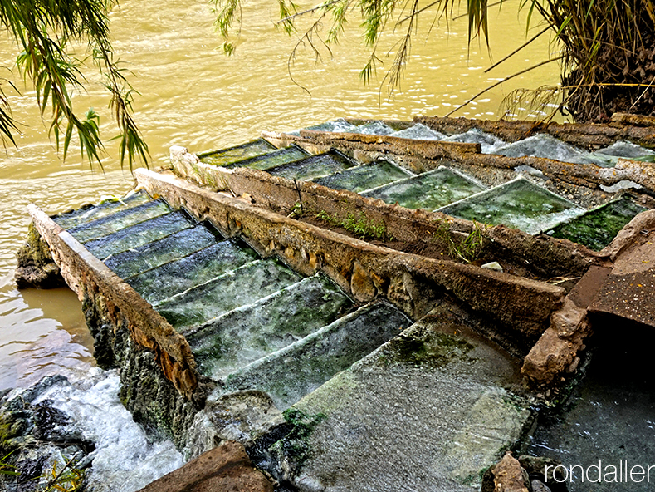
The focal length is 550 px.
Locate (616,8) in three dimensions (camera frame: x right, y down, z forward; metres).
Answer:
(2.46, -2.02, 4.72)

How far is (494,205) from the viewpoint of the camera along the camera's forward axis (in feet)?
13.1

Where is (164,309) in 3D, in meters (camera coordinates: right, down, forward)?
(-1.11, 0.43, 3.70)

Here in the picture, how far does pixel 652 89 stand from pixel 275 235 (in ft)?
13.8

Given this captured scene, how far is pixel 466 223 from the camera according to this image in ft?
10.8

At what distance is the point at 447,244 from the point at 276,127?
7010mm

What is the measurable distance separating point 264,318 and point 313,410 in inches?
45.9

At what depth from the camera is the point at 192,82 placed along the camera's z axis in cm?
1177

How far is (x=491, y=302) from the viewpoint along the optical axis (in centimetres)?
265

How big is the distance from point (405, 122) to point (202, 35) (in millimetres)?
9296

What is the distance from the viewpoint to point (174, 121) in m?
10.2

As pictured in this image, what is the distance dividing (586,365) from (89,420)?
307cm

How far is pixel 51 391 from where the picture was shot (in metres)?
4.01

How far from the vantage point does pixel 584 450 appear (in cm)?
213

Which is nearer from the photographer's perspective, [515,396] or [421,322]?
[515,396]

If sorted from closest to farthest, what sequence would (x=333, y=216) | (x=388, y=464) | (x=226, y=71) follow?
(x=388, y=464)
(x=333, y=216)
(x=226, y=71)

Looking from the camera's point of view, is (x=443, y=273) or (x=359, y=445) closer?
(x=359, y=445)

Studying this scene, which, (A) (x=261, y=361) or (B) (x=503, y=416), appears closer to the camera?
(B) (x=503, y=416)

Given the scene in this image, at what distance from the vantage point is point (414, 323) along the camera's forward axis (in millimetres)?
2817

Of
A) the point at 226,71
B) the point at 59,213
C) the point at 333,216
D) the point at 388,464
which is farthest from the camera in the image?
the point at 226,71

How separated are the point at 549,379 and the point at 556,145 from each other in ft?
10.5

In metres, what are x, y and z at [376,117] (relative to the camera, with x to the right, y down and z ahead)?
(0.87, -2.28, 9.76)

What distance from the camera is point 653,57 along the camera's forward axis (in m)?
5.43
